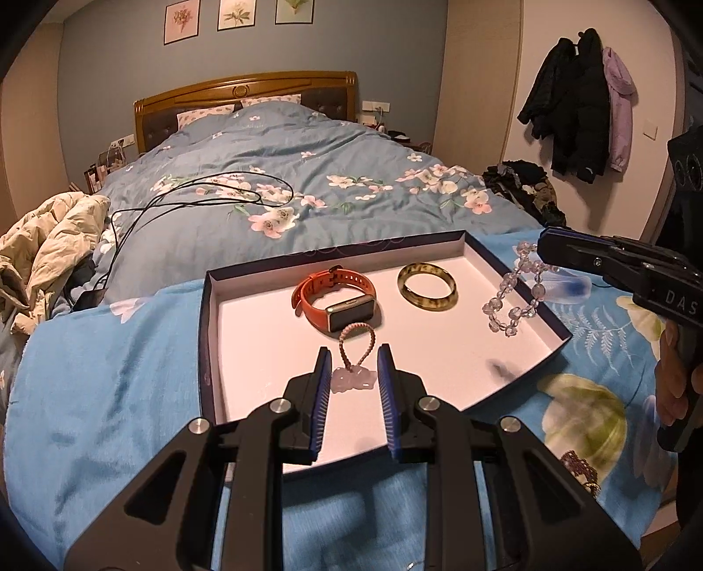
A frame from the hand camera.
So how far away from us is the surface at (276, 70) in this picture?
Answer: It's about 1552 mm away.
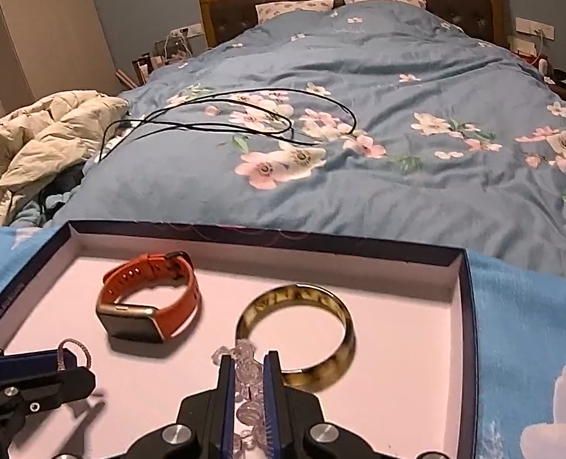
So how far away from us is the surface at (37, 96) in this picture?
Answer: It's about 1893 mm away.
